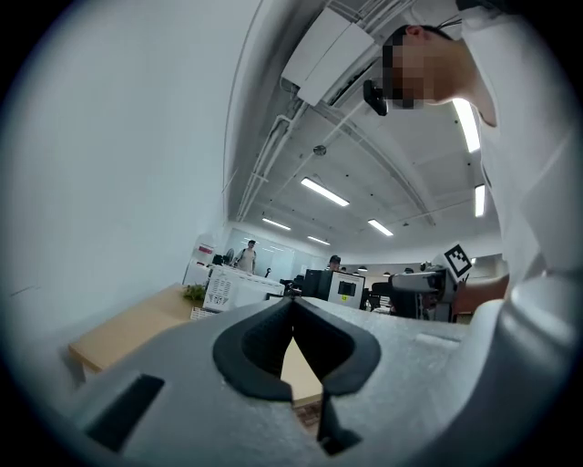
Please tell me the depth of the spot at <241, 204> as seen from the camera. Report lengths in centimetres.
417.6 cm.
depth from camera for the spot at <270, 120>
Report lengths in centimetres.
223.3 cm.
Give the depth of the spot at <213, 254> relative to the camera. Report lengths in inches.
75.2 in.
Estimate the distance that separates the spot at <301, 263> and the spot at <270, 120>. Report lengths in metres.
5.129 m.
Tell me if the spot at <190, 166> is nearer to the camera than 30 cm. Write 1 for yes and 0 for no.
0
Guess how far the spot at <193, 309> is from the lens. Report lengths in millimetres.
601 mm.
